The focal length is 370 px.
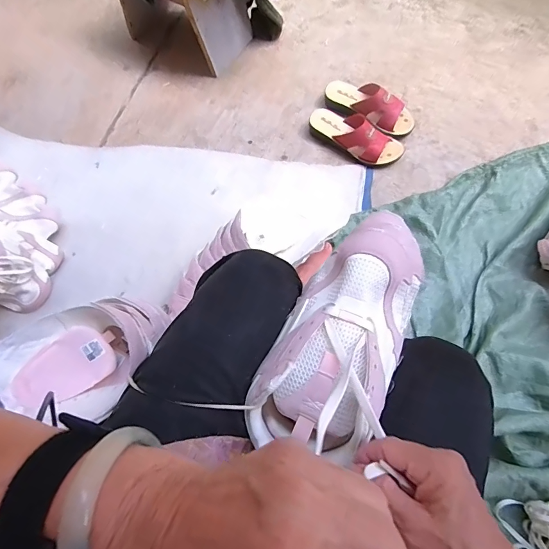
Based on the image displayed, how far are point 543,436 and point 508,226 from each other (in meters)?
0.428

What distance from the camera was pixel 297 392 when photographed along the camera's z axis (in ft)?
1.113

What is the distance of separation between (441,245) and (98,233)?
777 mm

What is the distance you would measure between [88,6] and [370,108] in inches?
36.46

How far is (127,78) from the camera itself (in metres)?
1.017

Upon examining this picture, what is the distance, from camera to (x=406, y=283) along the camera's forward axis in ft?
1.230

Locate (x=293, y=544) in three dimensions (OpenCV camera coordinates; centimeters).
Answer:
(0.6, 8.7, 12.1)

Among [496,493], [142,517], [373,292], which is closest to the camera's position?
[142,517]

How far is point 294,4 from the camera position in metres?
1.103

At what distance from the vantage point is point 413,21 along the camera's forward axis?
106.5cm

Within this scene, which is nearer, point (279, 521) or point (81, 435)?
point (279, 521)

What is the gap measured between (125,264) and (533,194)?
93.5 cm

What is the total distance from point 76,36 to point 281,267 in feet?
3.698

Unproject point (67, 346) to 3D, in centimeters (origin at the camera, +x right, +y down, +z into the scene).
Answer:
(-28.6, 10.0, 51.7)

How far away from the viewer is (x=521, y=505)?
0.649m

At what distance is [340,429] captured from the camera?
0.336m

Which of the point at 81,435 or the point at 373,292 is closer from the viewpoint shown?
the point at 81,435

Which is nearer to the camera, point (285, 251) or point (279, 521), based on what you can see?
point (279, 521)

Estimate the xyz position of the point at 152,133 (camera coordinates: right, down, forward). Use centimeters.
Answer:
(-30.8, -35.9, 95.0)

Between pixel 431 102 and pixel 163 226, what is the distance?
0.745 meters

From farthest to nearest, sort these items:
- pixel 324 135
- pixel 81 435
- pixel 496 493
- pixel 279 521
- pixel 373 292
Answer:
pixel 324 135
pixel 496 493
pixel 373 292
pixel 81 435
pixel 279 521

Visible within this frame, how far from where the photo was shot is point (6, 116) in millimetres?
982

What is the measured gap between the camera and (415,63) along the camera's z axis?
1.007 metres
